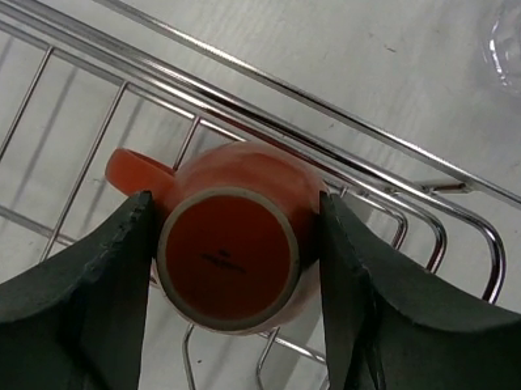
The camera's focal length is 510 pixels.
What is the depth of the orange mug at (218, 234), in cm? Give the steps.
Actual size ≈ 5.0 cm
Edges: (214, 149), (224, 331)
Size in the image = √((224 - 214)² + (331 - 149)²) = 182 px
Distance from the camera = focal length × actual size / size in the image = 510 × 5.0 / 182 = 14.0 cm
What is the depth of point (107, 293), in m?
0.09
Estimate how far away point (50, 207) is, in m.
0.21
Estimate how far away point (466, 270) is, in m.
0.22
